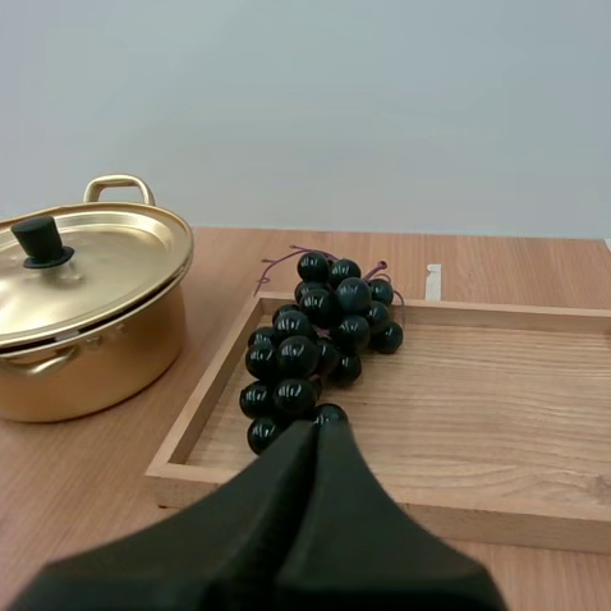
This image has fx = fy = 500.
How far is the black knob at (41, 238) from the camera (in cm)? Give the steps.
Real span ≈ 2.9 cm
Edges: (34, 217), (52, 266)
Span in pixels = √((52 − 34)² + (266 − 217)²) = 52 px
Distance = focal length × real span / span in pixels = 500 × 2.9 / 52 = 27.9 cm
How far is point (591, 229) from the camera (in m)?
0.457
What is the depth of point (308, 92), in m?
0.416
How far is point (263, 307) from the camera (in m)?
0.358
